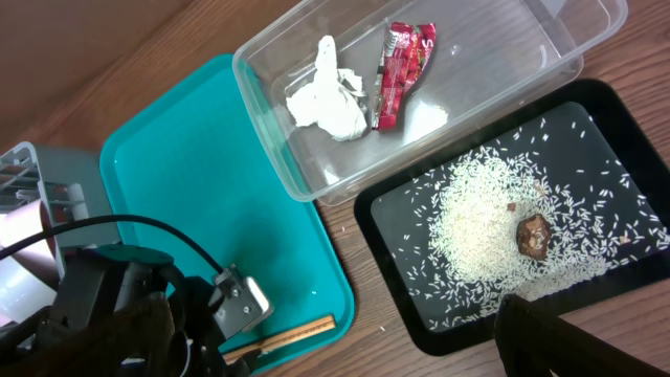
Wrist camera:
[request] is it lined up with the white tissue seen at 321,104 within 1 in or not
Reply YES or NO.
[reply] YES.
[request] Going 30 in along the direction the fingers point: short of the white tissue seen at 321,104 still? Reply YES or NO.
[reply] NO.
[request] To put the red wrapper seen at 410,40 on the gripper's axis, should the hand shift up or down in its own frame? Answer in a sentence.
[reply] For pointing at the red wrapper seen at 410,40, the required vertical shift in the gripper frame is up.
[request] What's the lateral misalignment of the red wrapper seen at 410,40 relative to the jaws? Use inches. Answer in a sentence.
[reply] Taken left-right from the claw, the red wrapper seen at 410,40 is located 3.4 in to the right.
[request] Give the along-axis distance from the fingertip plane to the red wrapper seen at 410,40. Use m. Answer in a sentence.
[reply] The axial distance from the jaws to the red wrapper seen at 410,40 is 0.342 m.
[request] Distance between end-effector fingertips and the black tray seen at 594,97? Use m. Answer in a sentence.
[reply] The black tray seen at 594,97 is located 0.370 m from the end effector's fingertips.
